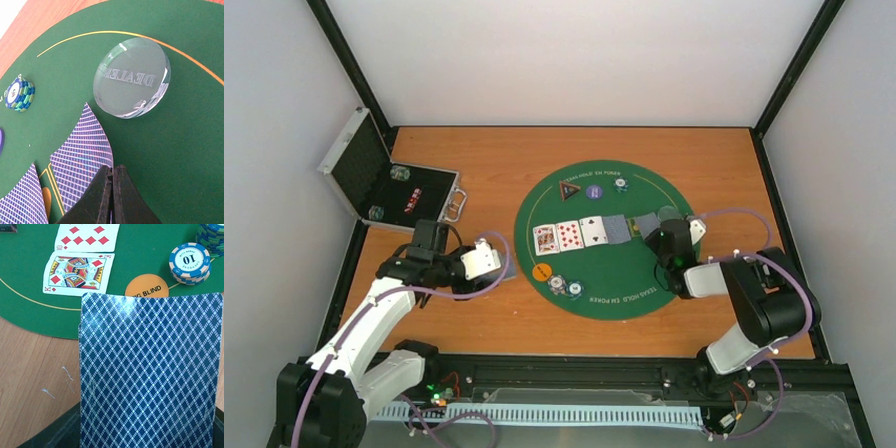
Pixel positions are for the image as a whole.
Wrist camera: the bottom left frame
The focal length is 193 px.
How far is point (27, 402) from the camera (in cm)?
20.9
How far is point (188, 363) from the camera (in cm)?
7.5
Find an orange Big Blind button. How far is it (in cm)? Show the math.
Location: (147, 288)
Edges: (127, 285), (167, 285)
Apparent span = 167 - 127 = 40 px
True span ≈ 4.5 cm
Depth = focal length × true span / apparent span = 193 × 4.5 / 40 = 21.7 cm
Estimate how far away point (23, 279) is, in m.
0.251
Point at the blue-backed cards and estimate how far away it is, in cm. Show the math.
Location: (149, 371)
Edges: (80, 375), (218, 375)
Apparent span = 218 - 80 = 138 px
True span ≈ 5.5 cm
Depth = focal length × true span / apparent span = 193 × 5.5 / 138 = 7.7 cm
